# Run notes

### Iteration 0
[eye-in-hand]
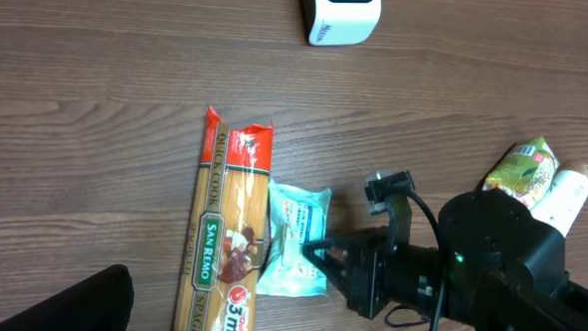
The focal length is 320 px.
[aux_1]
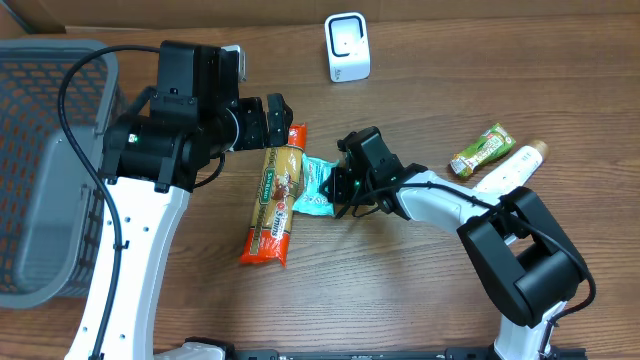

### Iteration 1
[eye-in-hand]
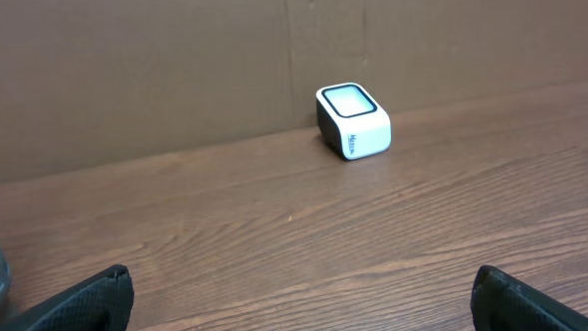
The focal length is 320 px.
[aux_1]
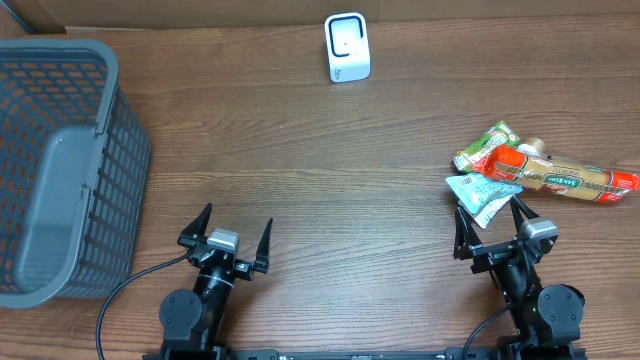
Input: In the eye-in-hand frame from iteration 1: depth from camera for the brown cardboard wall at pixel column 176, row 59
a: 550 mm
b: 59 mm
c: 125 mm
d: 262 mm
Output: a
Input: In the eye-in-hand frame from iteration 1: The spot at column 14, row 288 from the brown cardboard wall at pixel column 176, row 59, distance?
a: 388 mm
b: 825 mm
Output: a
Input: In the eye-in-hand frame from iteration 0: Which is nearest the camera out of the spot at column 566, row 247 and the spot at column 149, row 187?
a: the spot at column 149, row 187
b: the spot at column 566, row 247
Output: a
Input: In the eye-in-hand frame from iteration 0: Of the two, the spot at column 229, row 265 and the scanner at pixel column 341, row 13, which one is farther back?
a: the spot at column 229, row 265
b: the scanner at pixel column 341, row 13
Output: b
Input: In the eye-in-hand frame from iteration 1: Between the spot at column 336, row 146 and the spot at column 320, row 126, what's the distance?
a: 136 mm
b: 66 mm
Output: b
